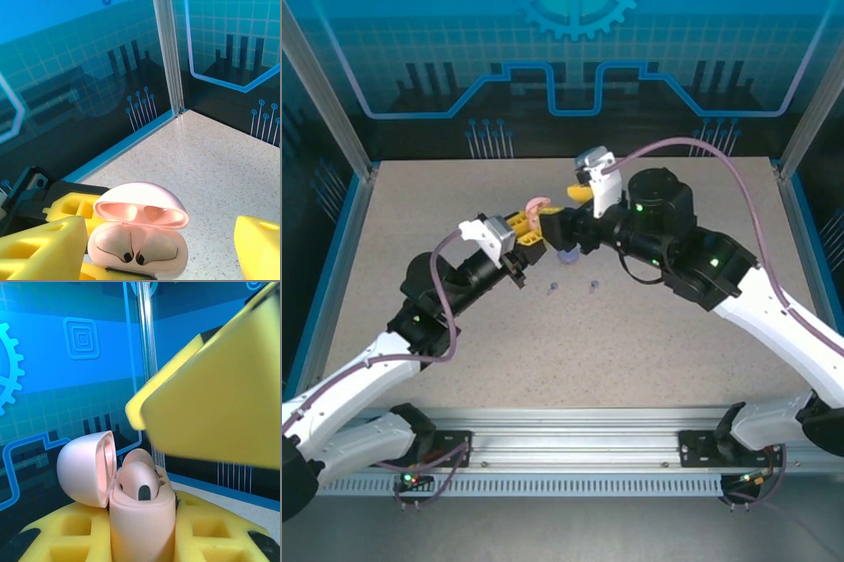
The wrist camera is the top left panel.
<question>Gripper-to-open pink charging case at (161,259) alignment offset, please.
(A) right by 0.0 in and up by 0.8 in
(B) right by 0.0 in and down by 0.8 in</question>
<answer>(B)</answer>
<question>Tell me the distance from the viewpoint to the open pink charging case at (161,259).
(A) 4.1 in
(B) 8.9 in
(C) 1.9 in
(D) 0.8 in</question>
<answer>(A)</answer>
